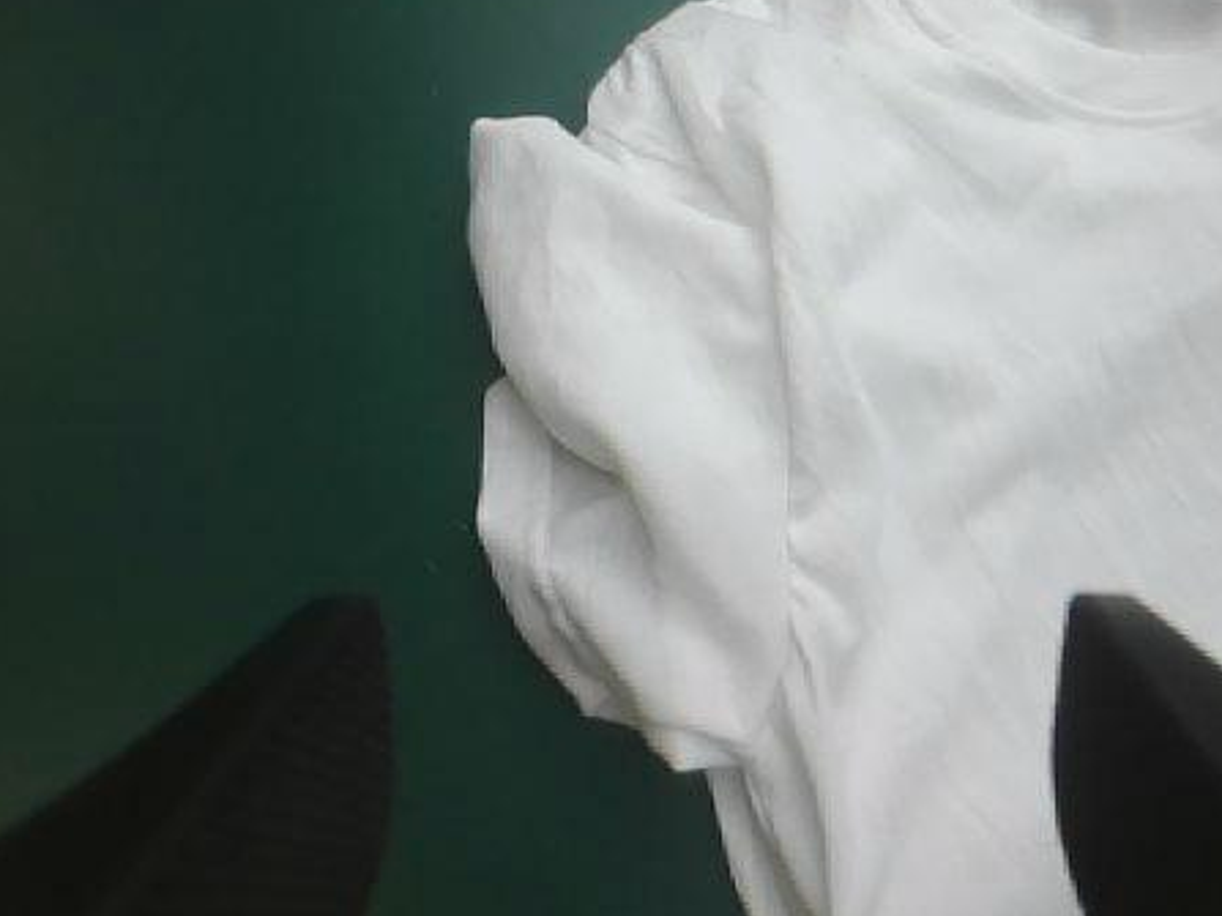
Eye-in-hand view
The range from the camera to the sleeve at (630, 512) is 36 cm.
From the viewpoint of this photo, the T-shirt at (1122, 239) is 39 cm away.
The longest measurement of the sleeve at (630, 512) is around 19 cm.
